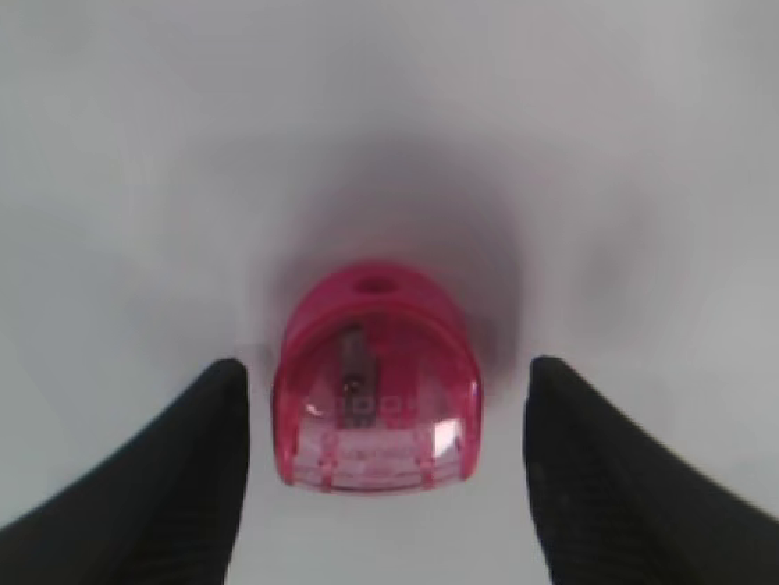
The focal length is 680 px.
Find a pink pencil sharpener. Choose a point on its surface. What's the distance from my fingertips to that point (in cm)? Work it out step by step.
Where the fingertips would meet: at (389, 408), depth ≈ 12.0 cm
Pink pencil sharpener: at (377, 386), depth ≈ 11.5 cm
Forward = object depth − fingertip depth = 11.5 − 12.0 = -0.5 cm
Right of the fingertips ≈ -0.2 cm
Down from the fingertips ≈ -0.5 cm
Total distance = √(forward² + right² + down²) = √((-0.5)² + (-0.2)² + (-0.5)²) = 0.7 cm
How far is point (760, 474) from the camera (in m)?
0.142
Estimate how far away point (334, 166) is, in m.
0.119
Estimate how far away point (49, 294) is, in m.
0.124
